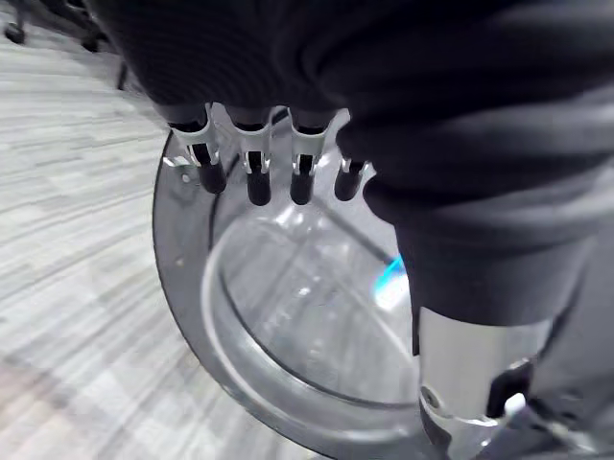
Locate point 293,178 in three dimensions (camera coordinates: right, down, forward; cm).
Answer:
(-1.3, -3.5, 17.0)

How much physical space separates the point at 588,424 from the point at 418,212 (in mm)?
256

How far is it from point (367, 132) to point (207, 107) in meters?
0.079

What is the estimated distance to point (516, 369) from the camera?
84 mm

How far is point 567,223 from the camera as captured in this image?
0.200 ft

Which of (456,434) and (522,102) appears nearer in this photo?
(522,102)

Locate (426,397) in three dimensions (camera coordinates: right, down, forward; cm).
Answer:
(4.0, 5.7, 10.4)

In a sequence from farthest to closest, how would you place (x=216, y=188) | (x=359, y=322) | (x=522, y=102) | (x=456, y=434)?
(x=359, y=322) → (x=216, y=188) → (x=456, y=434) → (x=522, y=102)

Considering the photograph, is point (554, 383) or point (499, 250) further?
point (554, 383)

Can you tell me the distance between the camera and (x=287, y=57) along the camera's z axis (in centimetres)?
6.3

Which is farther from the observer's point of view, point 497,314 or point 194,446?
point 194,446

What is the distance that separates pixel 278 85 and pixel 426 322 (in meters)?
0.078

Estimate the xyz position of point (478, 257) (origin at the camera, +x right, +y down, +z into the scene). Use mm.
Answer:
(37, 4, 66)

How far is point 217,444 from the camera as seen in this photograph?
529mm

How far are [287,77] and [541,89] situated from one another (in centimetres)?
5.1

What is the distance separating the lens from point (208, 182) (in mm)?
169

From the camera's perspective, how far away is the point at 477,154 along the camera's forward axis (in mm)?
51

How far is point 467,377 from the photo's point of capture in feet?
0.288

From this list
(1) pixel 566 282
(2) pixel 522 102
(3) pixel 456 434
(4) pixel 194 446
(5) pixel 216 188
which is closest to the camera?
(2) pixel 522 102

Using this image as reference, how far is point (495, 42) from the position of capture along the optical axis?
0.044 meters

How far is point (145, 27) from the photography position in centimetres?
6.1

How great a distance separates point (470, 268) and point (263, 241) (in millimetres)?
280

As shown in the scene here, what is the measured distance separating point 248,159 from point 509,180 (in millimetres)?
133
